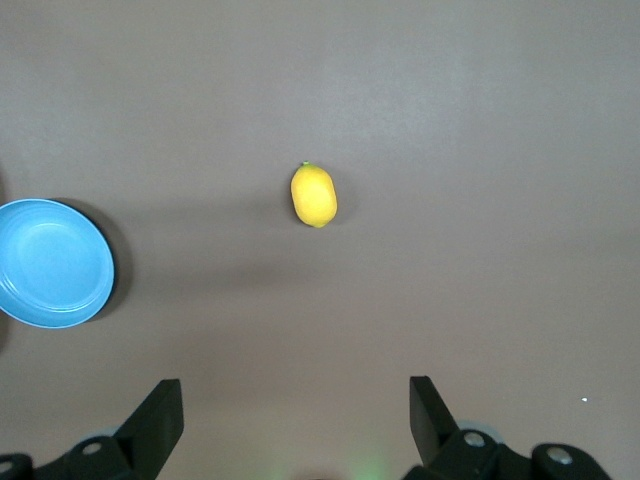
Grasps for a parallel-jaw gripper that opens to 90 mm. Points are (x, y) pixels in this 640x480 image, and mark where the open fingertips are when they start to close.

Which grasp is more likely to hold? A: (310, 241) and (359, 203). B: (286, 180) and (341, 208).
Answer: B

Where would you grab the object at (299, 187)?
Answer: [[286, 200], [341, 189]]

